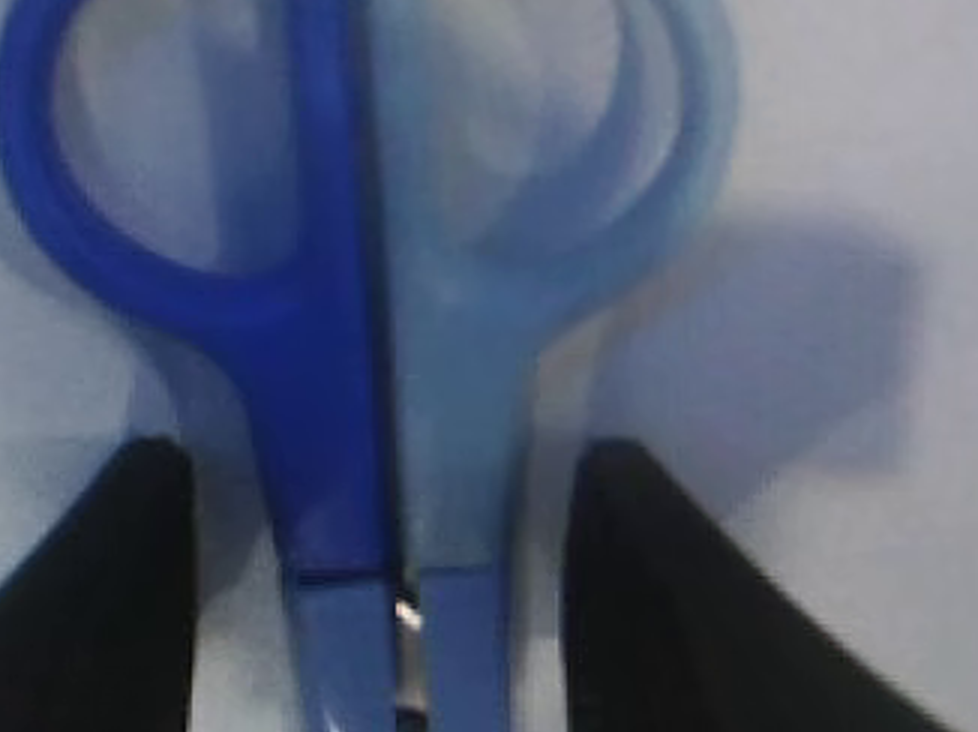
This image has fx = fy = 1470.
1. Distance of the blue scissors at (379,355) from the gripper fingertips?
0.9 in.
